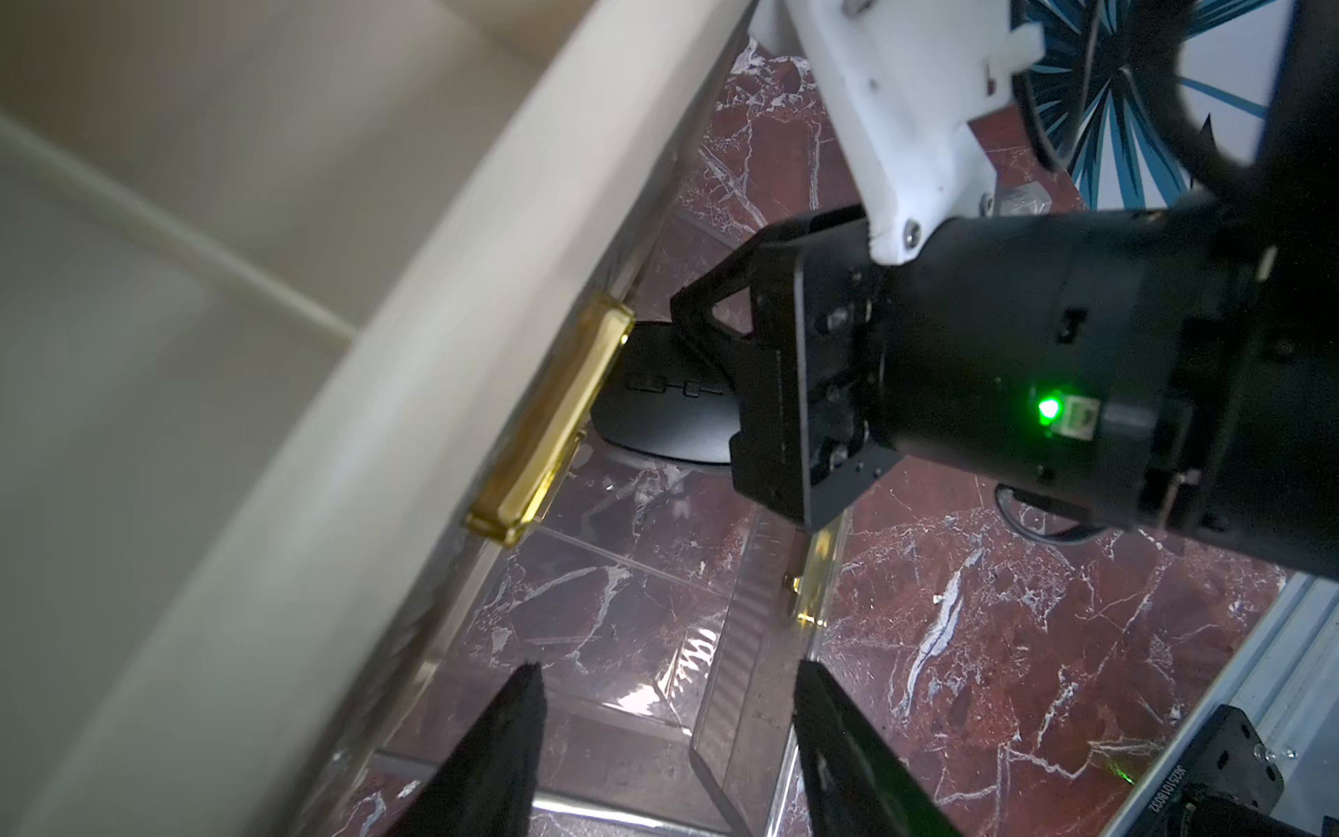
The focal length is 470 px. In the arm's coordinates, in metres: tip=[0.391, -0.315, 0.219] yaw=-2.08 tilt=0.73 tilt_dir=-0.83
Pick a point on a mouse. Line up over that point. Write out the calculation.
Mouse: at (651, 427)
Spot straight below the gripper: (580, 581)
Offset right in the image ≈ 0.018 m
Offset up in the image ≈ 0.067 m
Image right, in the arm's axes = (cos(yaw), sin(yaw)) = (cos(-2.08), sin(-2.08)) = (-0.487, -0.873)
Image up, in the arm's axes = (-sin(yaw), cos(yaw)) = (0.873, -0.487)
Move = offset right * image right + offset up * image up = 0.018 * (-0.487, -0.873) + 0.067 * (0.873, -0.487) = (0.050, -0.048) m
Target = tip + move = (0.391, -0.315) + (0.050, -0.048) = (0.441, -0.363) m
Distance to move = sqrt(0.050^2 + (-0.048)^2) = 0.069 m
Lined up already (within 0.02 m)? 0.069 >= 0.02, so no
